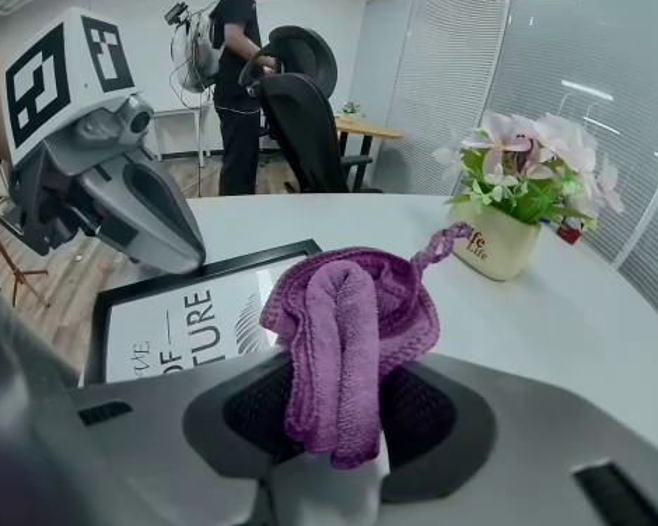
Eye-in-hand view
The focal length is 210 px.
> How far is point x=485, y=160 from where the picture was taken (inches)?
Around 6.5 inches.
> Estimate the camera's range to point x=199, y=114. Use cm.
Roughly 215.7 centimeters from the viewpoint.
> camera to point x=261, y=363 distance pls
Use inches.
Roughly 3.3 inches.
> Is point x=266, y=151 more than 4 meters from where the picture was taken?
no
